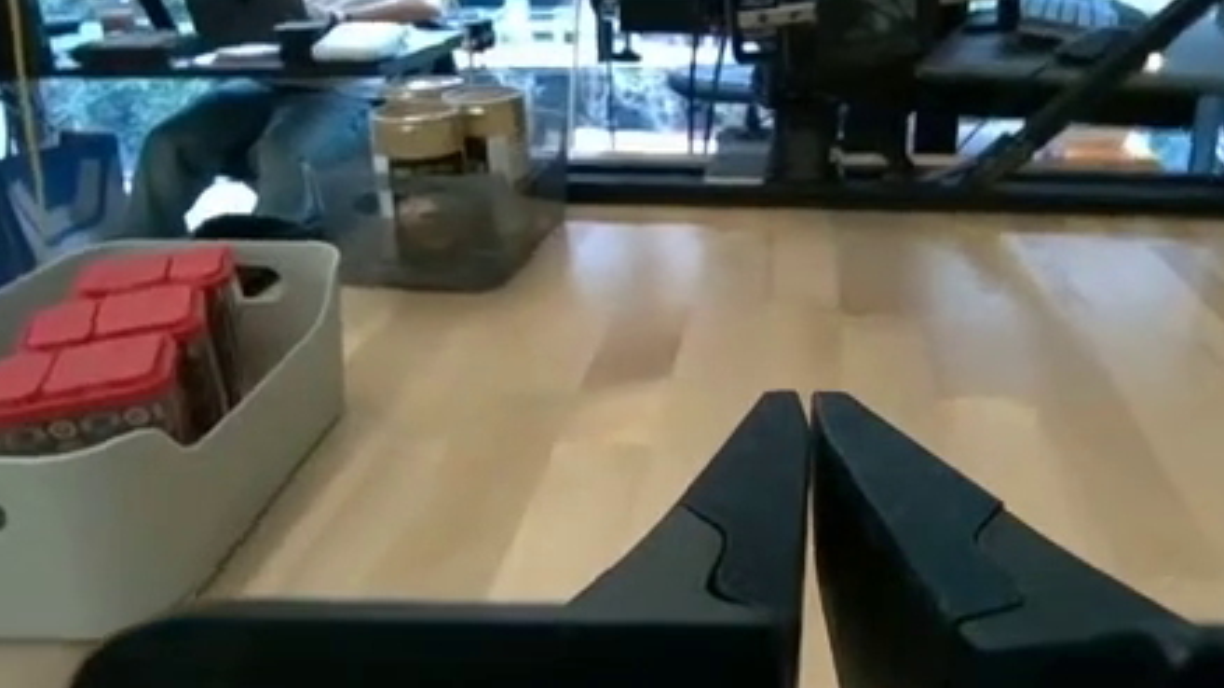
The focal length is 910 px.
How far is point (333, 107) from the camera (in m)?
2.457
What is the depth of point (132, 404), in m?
0.331
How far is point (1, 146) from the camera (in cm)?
249.0
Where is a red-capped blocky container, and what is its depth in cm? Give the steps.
Pixel: (163, 309)
Edges: (127, 295), (228, 392)
Apparent span = √((228 − 127)² + (392 − 295)²) = 140 px
Real span ≈ 5.8 cm
Distance = focal length × real span / apparent span = 910 × 5.8 / 140 = 37.7 cm
